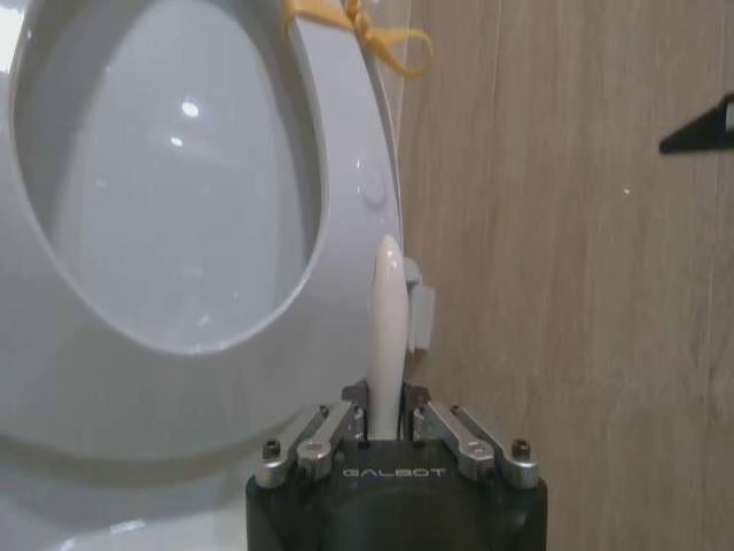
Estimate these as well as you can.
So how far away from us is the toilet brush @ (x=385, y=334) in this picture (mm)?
176

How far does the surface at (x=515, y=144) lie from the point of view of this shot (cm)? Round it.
68

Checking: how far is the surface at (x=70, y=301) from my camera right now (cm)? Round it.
22

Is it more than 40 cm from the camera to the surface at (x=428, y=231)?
Yes

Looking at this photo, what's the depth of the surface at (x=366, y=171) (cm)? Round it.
36

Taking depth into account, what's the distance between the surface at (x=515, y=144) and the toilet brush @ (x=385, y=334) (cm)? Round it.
60

